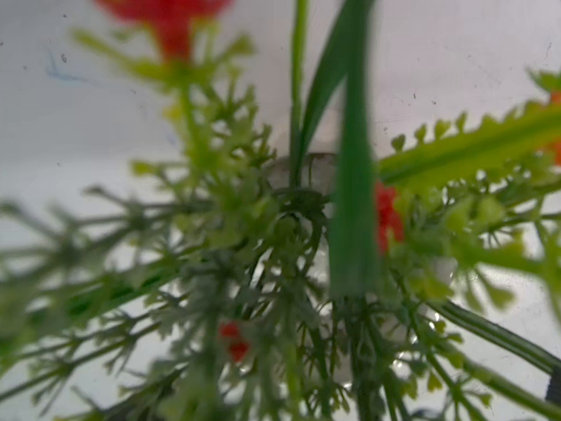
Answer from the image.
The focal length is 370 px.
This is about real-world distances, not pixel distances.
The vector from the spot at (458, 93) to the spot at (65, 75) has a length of 18.2 centimetres.
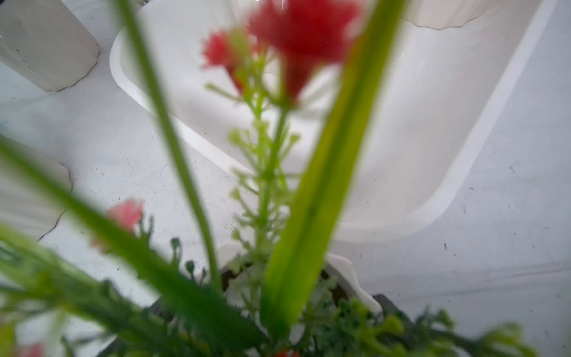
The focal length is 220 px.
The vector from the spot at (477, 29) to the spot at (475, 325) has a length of 23.7 centimetres.
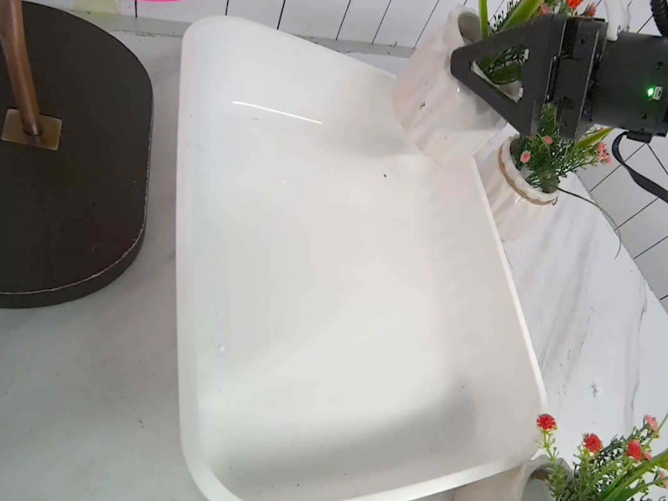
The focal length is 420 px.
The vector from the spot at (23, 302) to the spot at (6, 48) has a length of 12.8 centimetres.
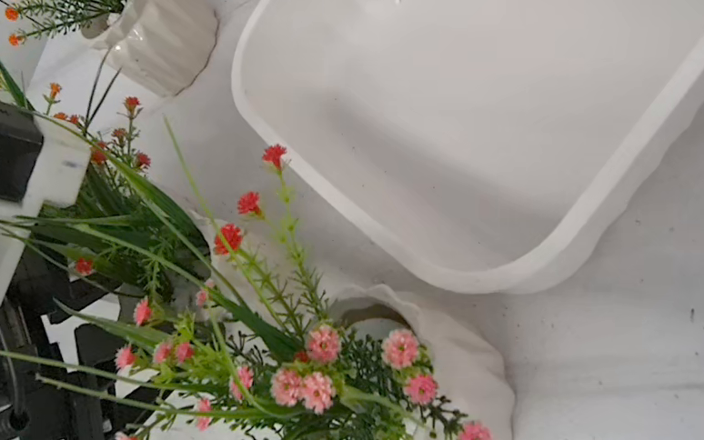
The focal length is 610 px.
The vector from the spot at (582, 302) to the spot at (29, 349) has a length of 24.5 centimetres.
